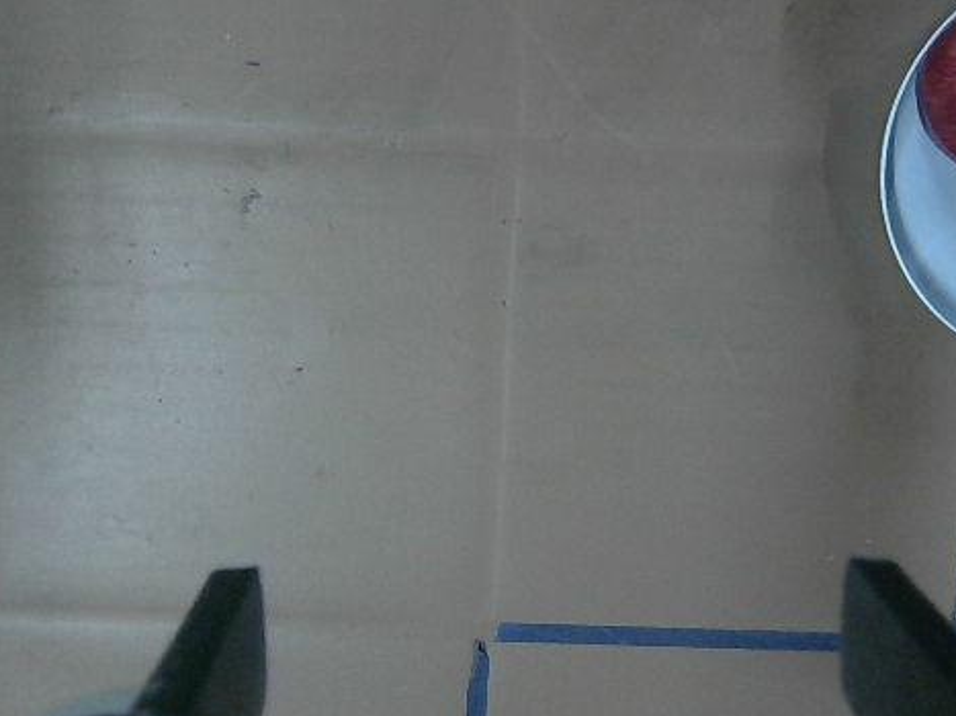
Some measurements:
- If this photo were flipped top to bottom, which half would the part of the plate at pixel x=938, y=207 appear in, left or right? Format: JSON
- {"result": "right"}
- In a vertically flipped version of this photo, is the plate at pixel x=938, y=207 on the left or right? Format: JSON
- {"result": "right"}
